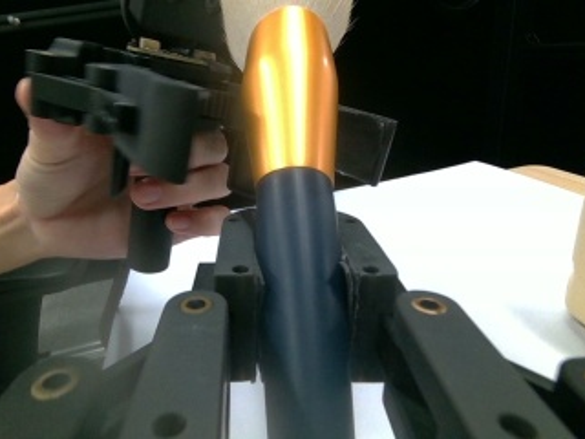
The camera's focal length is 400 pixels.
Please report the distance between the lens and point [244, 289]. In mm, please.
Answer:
~70 millimeters
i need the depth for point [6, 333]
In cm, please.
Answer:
~36.4 centimeters
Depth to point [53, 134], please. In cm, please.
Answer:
~15.9 centimeters
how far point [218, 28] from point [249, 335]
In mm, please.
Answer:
~167 millimeters
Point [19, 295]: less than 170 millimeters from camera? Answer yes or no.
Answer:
No
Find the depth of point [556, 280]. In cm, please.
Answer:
~33.1 centimeters
